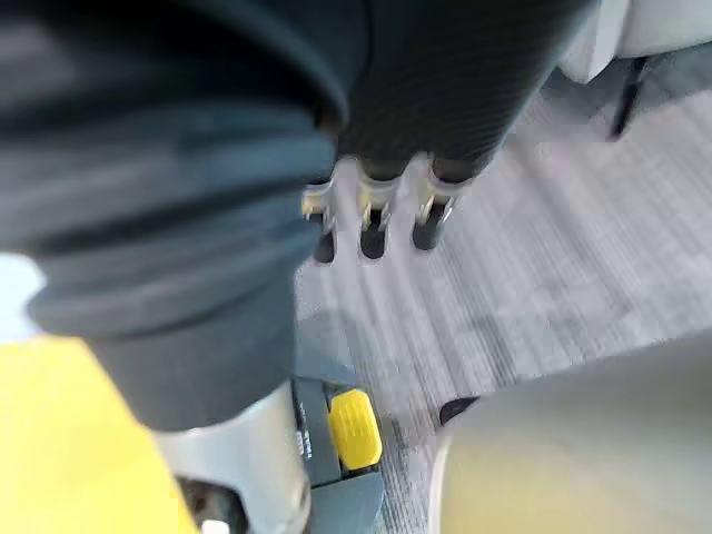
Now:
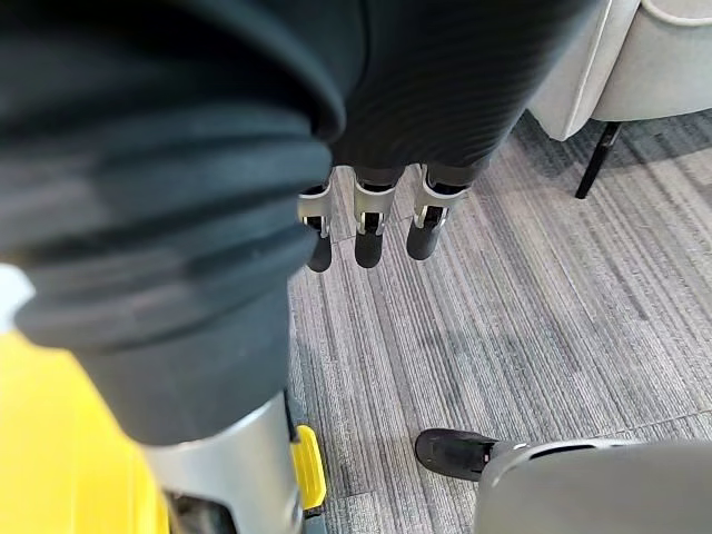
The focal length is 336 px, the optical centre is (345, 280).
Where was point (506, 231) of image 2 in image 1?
[538, 185]
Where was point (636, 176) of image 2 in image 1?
[672, 114]
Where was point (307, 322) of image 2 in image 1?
[347, 292]
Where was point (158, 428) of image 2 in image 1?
on the gripper
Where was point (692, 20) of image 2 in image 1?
out of view
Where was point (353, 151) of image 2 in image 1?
on the gripper
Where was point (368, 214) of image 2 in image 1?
on the gripper
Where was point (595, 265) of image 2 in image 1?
[635, 207]
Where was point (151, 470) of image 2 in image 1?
on the gripper
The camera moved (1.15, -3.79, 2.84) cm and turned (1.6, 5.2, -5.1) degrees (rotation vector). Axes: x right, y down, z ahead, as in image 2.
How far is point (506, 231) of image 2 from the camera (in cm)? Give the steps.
Same point in image 1: (538, 185)
Lens distortion: small
Corrected for the turn = (538, 185) rotated by (-1.6, -5.2, 5.1) degrees = (505, 214)
Shift in y = 214 − 231 = -17 px
Pixels from centre = 214 − 280 = -66 px
Depth = (focal length × move down − pixels from centre × move ahead) / shift = (336 × (-3.79) − (-66) × 2.84) / (-17) = (-1273.44 − (-187.44)) / (-17) = -1086 / (-17) = 63.9 cm
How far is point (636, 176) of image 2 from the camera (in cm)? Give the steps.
Same point in image 1: (672, 114)
Lens distortion: too large to triangulate
Depth by eye ≈ 59.8 cm
